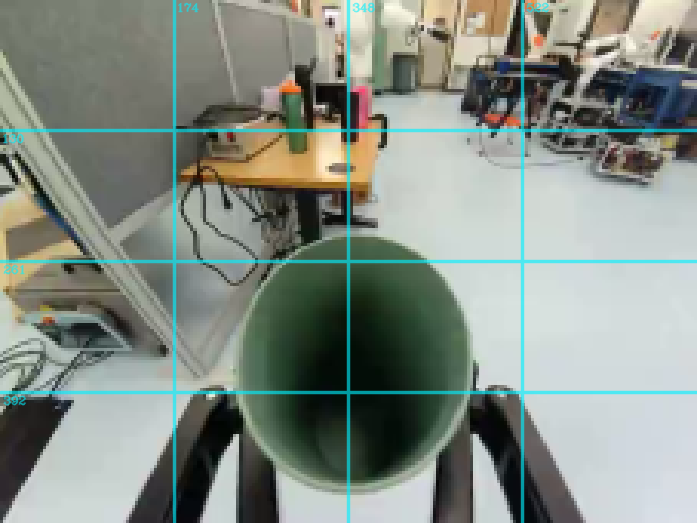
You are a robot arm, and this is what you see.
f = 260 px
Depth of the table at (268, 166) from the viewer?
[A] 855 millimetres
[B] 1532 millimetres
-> [A]
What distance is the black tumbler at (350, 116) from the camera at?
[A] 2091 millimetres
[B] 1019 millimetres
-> [B]
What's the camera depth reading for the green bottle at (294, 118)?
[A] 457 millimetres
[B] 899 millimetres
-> [B]
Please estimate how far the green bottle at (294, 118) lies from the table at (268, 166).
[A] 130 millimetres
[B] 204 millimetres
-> [B]
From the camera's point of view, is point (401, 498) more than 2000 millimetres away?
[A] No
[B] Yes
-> [A]
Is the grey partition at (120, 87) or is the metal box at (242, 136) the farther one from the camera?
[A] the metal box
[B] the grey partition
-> [A]
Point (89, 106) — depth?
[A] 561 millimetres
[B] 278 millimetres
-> [A]
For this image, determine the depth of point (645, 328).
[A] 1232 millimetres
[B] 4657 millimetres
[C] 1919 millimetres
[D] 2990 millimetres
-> [A]
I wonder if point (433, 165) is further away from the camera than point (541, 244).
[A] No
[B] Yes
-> [B]
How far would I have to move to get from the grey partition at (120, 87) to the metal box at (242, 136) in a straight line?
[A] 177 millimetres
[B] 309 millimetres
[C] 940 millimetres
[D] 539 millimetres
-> [B]
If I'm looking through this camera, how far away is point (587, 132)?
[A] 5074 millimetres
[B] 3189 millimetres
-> [B]
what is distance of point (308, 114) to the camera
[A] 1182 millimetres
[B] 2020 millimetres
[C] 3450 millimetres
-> [A]
